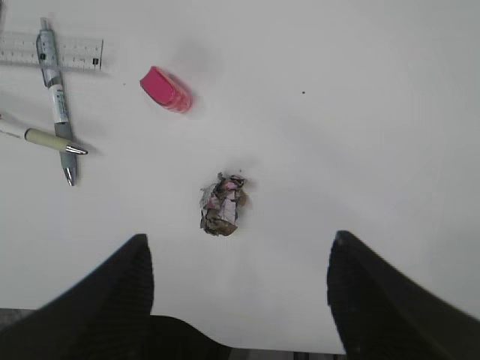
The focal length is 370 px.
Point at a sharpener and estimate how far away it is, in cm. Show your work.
Pixel: (166, 89)
Edges: (146, 74), (191, 109)
Span in the image = √((191 - 146)² + (109 - 74)²) = 57 px
True span ≈ 4.5 cm
Distance = focal length × true span / span in the image = 370 × 4.5 / 57 = 29.2 cm
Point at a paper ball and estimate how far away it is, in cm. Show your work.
Pixel: (221, 205)
Edges: (222, 236), (224, 173)
Span in the image = √((224 - 222)² + (236 - 173)²) = 63 px
True span ≈ 5.2 cm
Distance = focal length × true span / span in the image = 370 × 5.2 / 63 = 30.5 cm
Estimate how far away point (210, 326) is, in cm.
31.4
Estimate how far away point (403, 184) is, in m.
0.282
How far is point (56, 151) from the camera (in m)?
0.332
